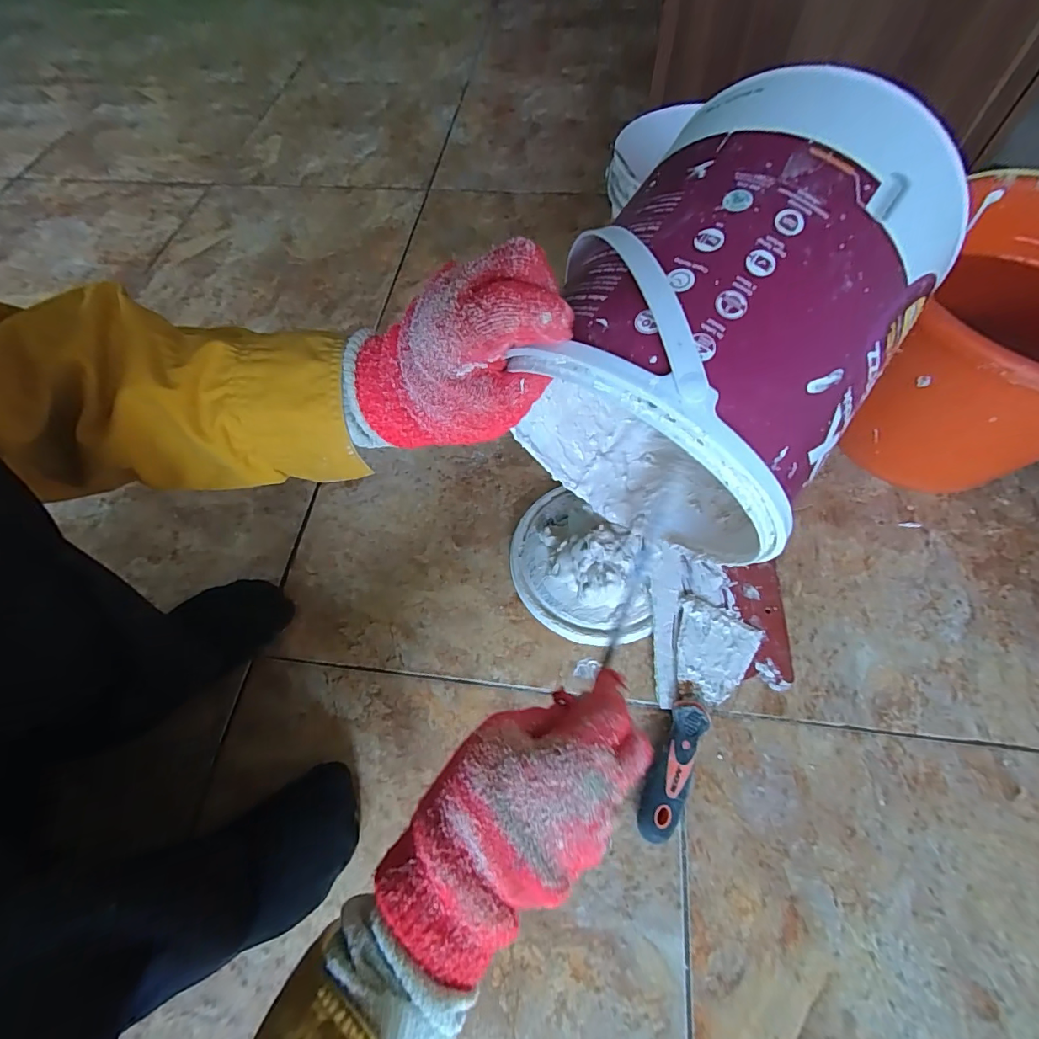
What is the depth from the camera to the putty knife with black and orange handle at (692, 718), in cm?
40.4
